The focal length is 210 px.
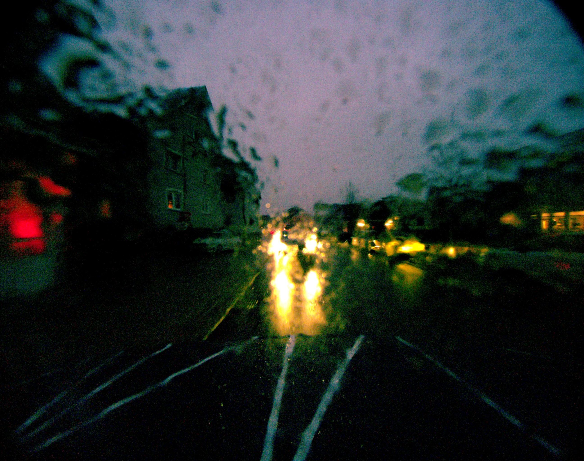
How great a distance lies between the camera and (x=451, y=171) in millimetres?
8307

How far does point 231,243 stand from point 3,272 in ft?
34.5

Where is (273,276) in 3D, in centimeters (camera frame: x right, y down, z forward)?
(-72, 164, 772)

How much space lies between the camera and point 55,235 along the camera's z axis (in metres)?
5.08

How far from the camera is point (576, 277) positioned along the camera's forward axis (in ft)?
13.9

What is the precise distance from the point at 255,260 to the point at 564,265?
418 inches

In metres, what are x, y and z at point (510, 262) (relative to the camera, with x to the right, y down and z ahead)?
(5.82, 0.80, 5.49)

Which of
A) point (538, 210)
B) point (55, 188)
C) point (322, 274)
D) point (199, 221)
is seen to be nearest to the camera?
point (55, 188)

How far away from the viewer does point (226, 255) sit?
44.5 feet

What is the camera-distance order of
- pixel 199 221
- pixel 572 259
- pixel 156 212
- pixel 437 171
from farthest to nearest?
1. pixel 199 221
2. pixel 156 212
3. pixel 437 171
4. pixel 572 259

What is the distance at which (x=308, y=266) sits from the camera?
10.4 metres

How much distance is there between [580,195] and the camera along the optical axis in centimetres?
1762

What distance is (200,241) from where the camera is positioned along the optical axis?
13149mm

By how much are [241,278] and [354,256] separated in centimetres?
797

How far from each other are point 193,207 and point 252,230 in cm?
1257

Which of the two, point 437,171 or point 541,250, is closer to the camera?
point 541,250

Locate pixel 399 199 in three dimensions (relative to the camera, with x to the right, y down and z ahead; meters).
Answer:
(20.81, -6.43, 40.26)

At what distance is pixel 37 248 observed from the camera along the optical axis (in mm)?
4742

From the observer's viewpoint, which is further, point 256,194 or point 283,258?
point 256,194

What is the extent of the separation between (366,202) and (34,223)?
220 feet

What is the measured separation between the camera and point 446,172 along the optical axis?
312 inches

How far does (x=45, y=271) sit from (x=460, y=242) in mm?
17292

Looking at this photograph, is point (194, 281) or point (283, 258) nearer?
point (194, 281)
